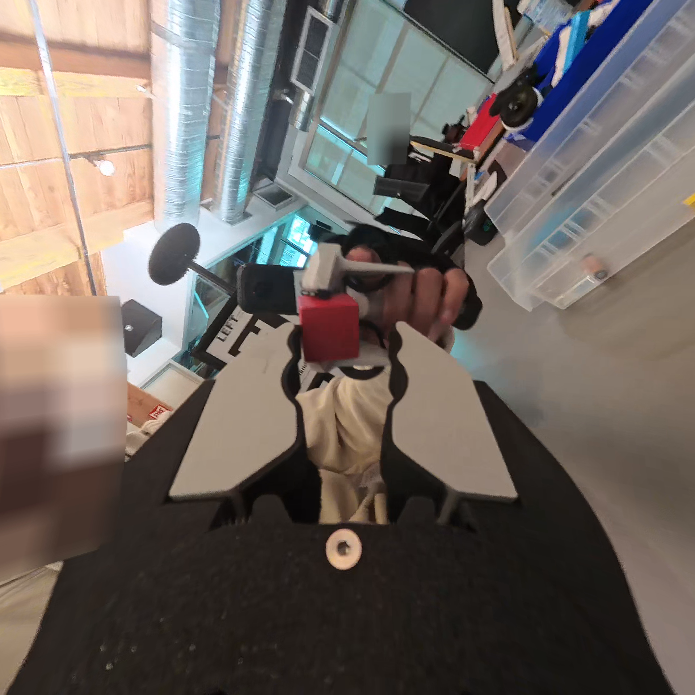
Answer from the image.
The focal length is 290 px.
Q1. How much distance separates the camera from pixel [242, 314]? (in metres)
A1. 0.745 metres.

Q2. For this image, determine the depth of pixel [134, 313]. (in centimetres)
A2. The depth is 349.3 centimetres.

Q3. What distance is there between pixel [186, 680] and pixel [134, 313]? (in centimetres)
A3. Approximately 430.5 centimetres.

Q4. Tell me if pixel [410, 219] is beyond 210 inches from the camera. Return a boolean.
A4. false

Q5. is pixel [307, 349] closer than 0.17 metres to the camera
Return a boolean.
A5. true

